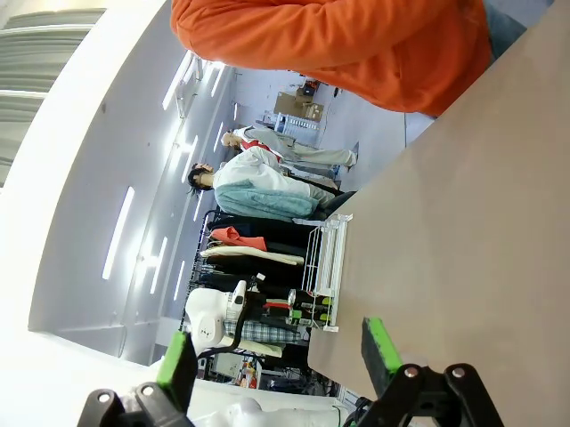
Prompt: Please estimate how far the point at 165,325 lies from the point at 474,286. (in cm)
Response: 485.0 cm

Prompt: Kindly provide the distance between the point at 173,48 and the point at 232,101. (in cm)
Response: 239.1 cm

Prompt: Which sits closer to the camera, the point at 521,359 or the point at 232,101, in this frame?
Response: the point at 521,359

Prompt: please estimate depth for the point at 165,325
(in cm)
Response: 451.7 cm

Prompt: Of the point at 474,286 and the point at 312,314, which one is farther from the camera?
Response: the point at 312,314

